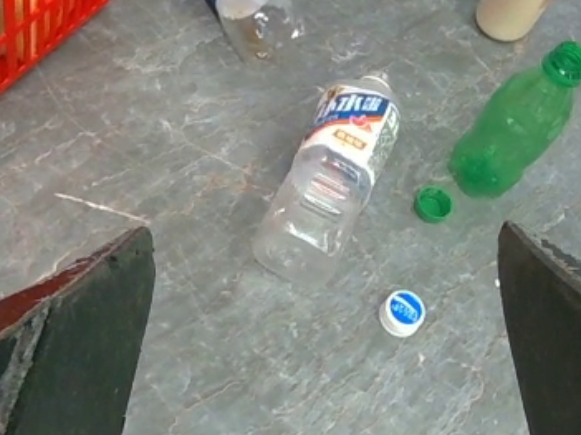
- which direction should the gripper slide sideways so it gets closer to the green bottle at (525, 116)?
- right
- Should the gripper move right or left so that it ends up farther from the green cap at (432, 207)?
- left
